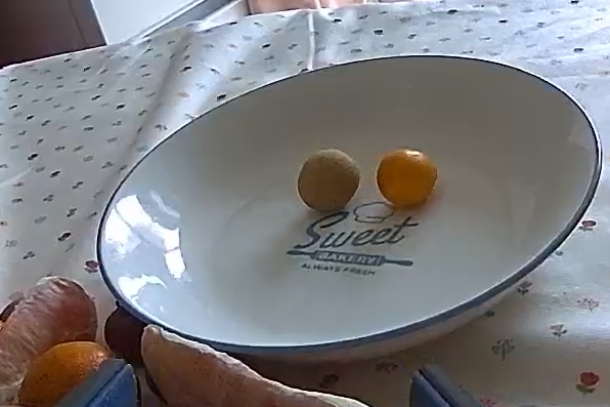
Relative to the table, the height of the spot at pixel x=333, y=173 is 0.8 inches.
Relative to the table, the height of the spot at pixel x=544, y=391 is 0.0 inches.
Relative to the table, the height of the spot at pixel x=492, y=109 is 1.0 inches.
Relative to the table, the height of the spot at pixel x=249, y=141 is 0.9 inches.
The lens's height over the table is 7.4 inches.
